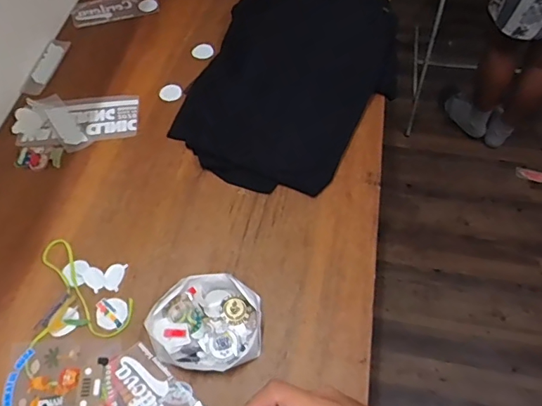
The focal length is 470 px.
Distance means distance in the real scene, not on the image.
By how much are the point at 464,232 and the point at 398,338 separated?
19.99 inches

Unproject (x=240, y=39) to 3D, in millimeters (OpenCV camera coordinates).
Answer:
(-76, -411, 1172)

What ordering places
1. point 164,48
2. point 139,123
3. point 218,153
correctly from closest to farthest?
point 218,153, point 139,123, point 164,48

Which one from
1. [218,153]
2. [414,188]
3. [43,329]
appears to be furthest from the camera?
[414,188]

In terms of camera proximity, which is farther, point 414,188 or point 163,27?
point 414,188

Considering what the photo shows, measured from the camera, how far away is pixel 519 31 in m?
1.516

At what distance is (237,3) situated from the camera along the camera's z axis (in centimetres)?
127.0

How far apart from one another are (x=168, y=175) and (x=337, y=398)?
781mm

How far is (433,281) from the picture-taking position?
68.65 inches

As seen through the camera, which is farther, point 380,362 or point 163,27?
point 380,362

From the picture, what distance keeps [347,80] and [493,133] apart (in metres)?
1.239

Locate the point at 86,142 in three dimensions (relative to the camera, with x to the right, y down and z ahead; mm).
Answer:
(-431, -140, 1085)

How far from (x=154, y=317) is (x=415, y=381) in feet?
3.449

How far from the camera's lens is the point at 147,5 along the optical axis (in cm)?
136.5

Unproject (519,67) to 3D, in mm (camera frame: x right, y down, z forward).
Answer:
(979, -532, 1834)

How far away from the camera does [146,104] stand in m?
1.157

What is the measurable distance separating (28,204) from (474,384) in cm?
145.3

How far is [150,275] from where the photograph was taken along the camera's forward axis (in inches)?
35.81

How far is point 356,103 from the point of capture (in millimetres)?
1062

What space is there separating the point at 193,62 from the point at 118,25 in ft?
0.926

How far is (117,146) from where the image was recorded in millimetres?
1079

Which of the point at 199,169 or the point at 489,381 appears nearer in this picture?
the point at 199,169

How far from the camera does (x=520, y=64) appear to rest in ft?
5.905
